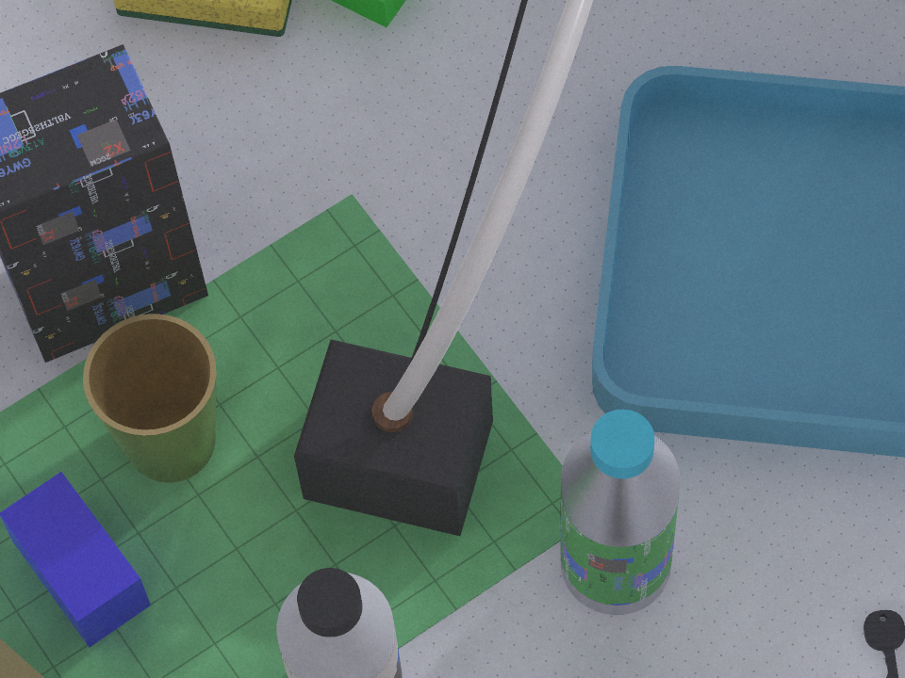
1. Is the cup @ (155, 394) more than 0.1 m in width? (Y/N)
N
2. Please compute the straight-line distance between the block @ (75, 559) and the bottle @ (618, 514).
0.3 m
